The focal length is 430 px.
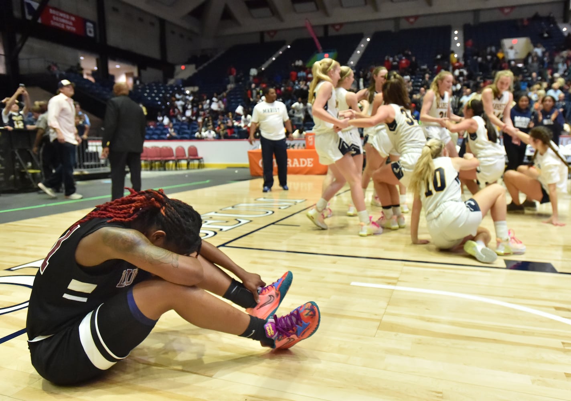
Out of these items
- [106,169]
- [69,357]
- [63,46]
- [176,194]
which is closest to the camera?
[69,357]

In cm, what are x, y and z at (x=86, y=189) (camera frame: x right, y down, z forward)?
(-368, -20, 789)

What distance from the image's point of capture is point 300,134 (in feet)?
39.1

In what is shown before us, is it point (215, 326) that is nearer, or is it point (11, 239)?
point (215, 326)

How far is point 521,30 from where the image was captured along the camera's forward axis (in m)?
19.3

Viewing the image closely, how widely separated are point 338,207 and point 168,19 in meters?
21.4

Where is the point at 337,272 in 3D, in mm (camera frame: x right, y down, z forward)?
(338, 469, 2797)

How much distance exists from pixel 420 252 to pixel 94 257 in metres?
2.48

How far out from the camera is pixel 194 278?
142 centimetres

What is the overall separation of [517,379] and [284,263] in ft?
5.60

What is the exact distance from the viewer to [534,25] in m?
19.3

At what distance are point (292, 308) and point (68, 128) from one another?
17.6 ft

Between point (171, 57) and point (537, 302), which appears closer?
point (537, 302)

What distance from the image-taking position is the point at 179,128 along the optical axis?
1747 cm

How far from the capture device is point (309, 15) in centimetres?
2383

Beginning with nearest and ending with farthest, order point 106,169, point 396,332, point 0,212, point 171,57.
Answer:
point 396,332, point 0,212, point 106,169, point 171,57

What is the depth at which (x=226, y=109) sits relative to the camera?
18984mm

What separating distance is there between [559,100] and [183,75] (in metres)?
20.0

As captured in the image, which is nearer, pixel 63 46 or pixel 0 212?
pixel 0 212

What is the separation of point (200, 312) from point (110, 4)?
23.5m

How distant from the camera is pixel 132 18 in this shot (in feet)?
73.8

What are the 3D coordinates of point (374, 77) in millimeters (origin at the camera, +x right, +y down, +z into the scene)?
(992, -1377, 4770)

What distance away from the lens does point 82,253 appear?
137 cm
